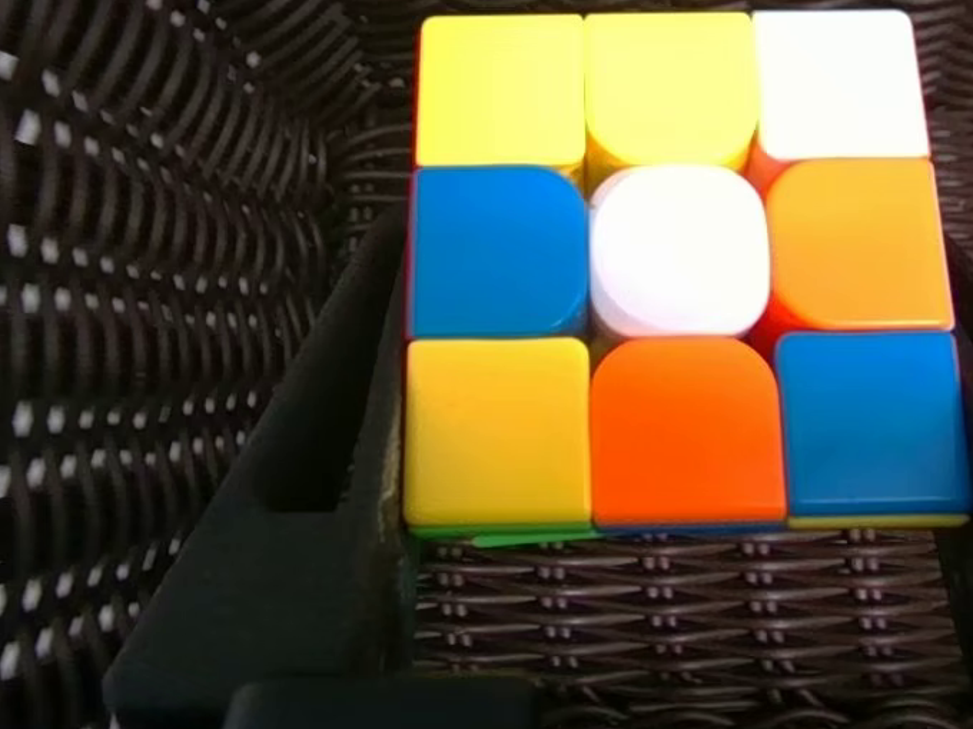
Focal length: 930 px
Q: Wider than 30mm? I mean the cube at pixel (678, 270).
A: no
